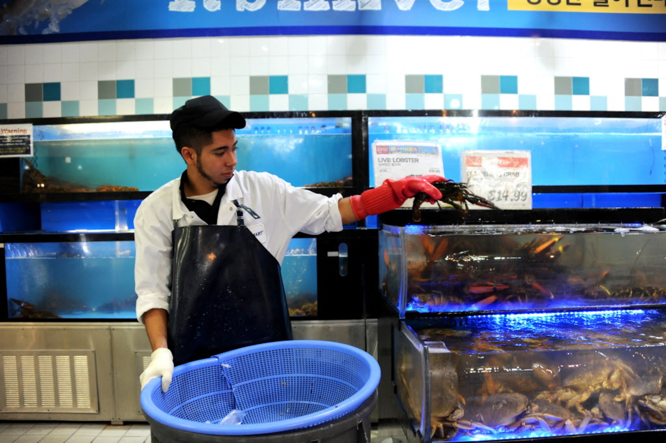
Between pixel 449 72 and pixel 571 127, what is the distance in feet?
3.20

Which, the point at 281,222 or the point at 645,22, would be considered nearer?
the point at 281,222

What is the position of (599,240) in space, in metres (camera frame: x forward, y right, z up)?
(1.78, 1.16, -0.08)

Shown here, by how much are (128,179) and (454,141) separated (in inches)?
94.7

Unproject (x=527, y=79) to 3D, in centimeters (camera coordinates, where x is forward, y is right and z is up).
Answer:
(321, 153, 112)

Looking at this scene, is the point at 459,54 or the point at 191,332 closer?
the point at 191,332

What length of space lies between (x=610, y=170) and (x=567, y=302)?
71.3 inches

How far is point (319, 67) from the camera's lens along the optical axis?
3.12 meters

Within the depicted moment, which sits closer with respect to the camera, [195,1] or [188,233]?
[188,233]

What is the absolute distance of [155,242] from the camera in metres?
1.69

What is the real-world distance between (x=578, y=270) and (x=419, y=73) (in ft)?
6.47

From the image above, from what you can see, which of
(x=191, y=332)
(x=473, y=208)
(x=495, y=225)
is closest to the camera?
(x=191, y=332)

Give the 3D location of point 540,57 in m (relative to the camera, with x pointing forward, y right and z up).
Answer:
(3.21, 1.63, 1.28)

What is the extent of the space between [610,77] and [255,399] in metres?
3.55

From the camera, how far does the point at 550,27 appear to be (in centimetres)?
320

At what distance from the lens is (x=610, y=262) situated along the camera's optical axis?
179 centimetres

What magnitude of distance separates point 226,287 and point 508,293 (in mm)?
1193

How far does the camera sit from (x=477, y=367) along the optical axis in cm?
156

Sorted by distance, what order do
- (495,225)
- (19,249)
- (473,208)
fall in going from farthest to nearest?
(19,249), (473,208), (495,225)

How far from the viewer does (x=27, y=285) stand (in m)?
2.99

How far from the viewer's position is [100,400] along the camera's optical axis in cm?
290

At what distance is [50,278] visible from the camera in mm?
3000

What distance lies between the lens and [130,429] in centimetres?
288
